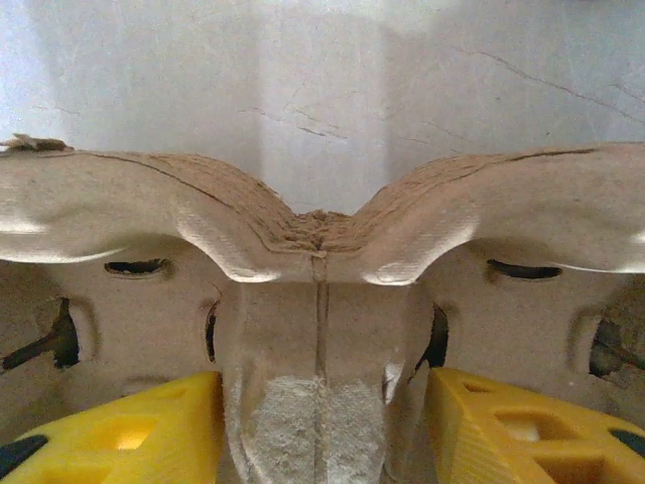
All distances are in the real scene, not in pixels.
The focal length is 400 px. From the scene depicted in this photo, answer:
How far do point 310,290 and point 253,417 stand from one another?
0.088 feet

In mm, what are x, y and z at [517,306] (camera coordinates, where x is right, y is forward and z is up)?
(55, 109, -17)

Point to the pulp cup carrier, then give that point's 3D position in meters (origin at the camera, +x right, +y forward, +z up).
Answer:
[151,202], at (-0.029, 0.068, 0.007)

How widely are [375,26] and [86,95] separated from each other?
0.346 ft

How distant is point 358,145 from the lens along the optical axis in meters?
0.141

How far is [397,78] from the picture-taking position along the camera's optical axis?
5.27 inches

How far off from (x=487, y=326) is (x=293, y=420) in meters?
0.065

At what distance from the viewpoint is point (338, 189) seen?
14.5 centimetres

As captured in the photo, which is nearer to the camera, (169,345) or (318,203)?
(169,345)

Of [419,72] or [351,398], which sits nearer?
[351,398]

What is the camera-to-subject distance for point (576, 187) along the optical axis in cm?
6.1

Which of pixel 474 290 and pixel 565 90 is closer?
pixel 474 290

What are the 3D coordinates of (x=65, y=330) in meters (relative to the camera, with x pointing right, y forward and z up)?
(-0.076, 0.118, -0.026)

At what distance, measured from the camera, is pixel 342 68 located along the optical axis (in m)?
0.134

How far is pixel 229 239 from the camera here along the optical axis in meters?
0.069

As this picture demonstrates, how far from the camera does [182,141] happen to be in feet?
0.474

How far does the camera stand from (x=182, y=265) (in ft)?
0.373

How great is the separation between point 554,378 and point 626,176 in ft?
0.251
